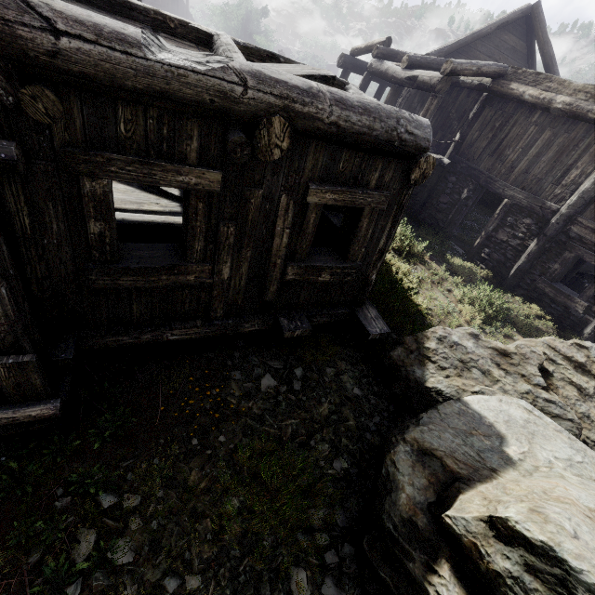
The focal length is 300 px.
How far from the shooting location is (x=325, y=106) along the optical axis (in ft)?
10.2

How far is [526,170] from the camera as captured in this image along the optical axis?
30.8 ft

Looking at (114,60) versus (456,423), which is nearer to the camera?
(114,60)

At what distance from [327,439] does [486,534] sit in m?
2.07

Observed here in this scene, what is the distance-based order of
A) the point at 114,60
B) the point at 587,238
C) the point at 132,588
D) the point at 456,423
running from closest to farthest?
the point at 114,60, the point at 132,588, the point at 456,423, the point at 587,238

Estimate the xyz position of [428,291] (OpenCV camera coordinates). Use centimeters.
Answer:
(356, -16, 811)

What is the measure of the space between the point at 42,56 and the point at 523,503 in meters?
4.69

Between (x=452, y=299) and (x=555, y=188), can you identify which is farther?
(x=555, y=188)

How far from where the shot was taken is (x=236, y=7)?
153 ft

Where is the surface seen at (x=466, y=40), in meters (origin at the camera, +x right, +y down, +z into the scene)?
(7.50, -11.42, 13.22)

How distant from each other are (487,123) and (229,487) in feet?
43.2

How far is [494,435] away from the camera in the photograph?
343 centimetres

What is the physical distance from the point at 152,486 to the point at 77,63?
12.3 feet

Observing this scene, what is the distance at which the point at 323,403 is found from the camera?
4.39 m

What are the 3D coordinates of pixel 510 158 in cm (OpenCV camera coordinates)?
(703, -458, 980)

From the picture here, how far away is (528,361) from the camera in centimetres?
465

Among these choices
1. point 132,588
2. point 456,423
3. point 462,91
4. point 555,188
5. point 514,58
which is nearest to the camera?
point 132,588

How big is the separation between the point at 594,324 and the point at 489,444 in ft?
24.1

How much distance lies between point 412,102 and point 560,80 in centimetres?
582

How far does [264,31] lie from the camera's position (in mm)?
49906

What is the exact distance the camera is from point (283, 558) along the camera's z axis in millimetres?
2879

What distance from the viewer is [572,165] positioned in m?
8.41

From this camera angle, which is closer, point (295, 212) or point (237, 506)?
point (237, 506)
